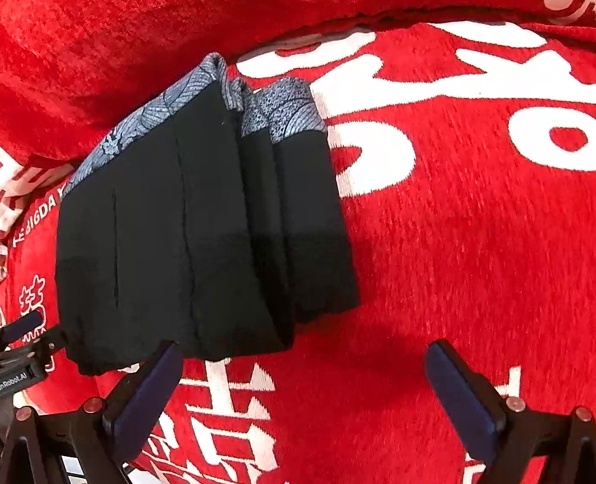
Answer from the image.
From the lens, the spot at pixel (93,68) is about 19.2 centimetres away.
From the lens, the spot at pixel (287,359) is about 18.9 centimetres away.
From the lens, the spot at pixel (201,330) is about 14.0 centimetres away.
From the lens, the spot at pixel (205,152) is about 16.1 centimetres away.
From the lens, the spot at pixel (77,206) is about 21.4 centimetres away.
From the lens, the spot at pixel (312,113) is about 18.0 centimetres away.
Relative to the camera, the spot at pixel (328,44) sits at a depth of 22.7 centimetres.
